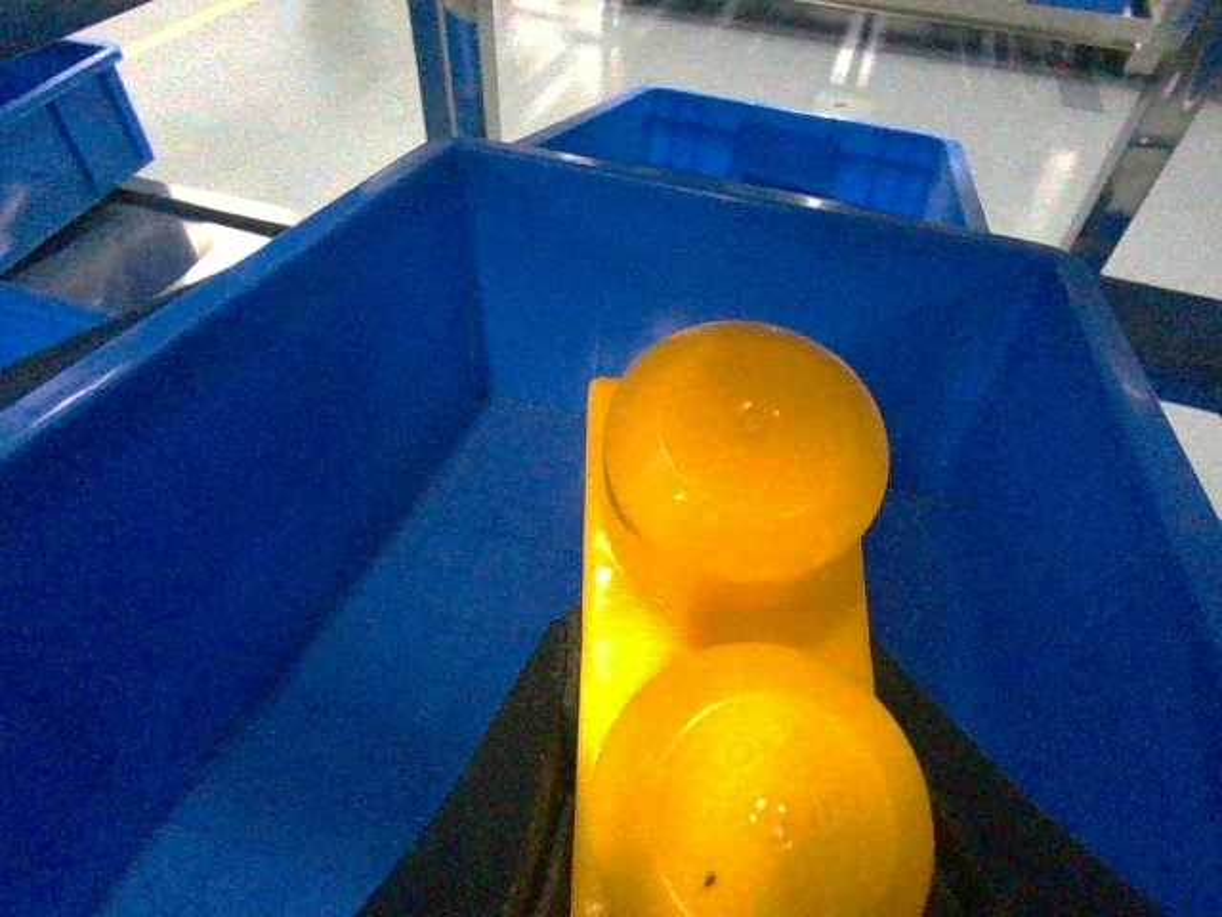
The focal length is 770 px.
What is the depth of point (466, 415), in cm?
49.9
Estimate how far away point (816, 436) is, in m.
0.07
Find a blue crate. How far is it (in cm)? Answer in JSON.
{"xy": [902, 172], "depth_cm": 77.5}
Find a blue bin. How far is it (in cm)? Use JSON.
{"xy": [270, 711], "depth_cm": 33.9}
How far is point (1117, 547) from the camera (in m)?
0.25
